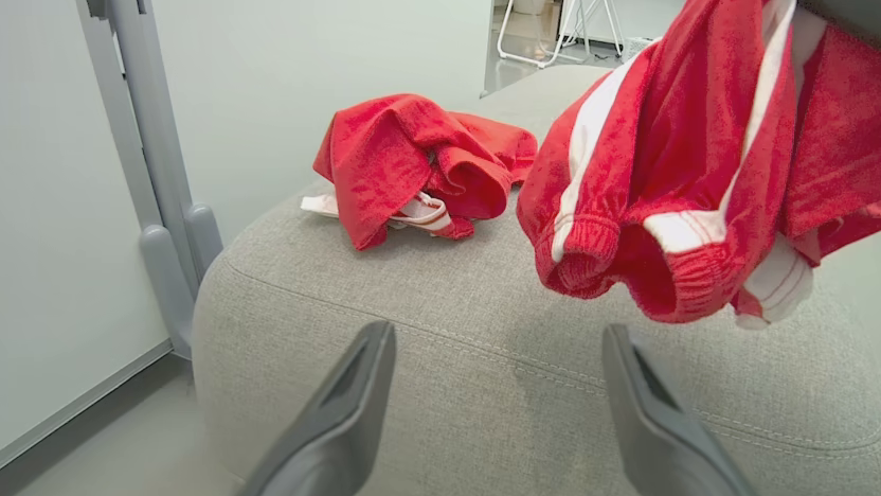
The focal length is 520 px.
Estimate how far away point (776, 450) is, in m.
0.309
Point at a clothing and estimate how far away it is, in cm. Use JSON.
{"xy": [724, 162], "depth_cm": 20.9}
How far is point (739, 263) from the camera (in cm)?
20.7
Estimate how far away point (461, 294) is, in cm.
37.1
